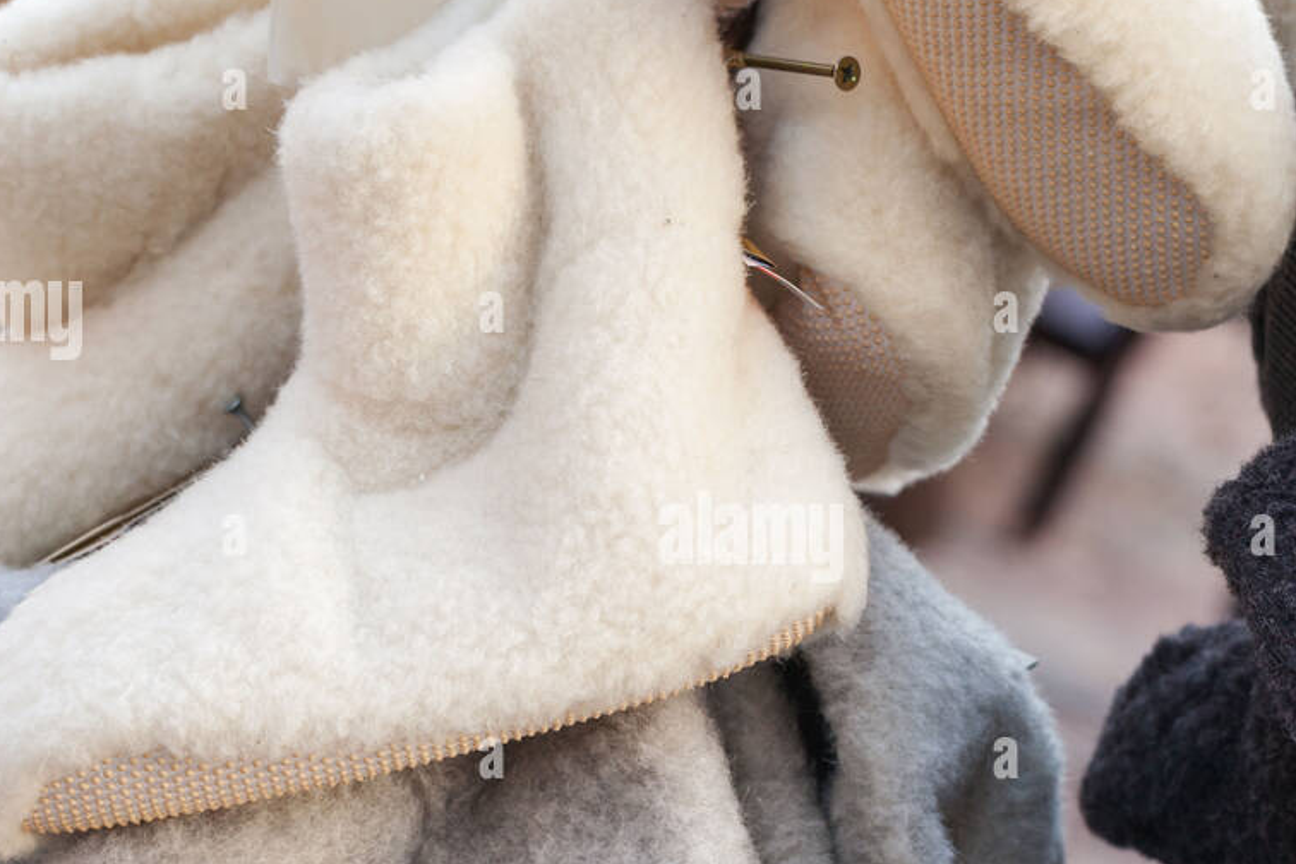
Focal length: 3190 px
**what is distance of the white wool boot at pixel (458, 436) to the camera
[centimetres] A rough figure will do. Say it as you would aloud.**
eighty-five centimetres

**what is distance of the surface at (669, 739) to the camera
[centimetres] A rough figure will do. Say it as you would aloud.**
eighty-six centimetres

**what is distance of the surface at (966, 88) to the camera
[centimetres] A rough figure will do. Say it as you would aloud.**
eighty-five centimetres

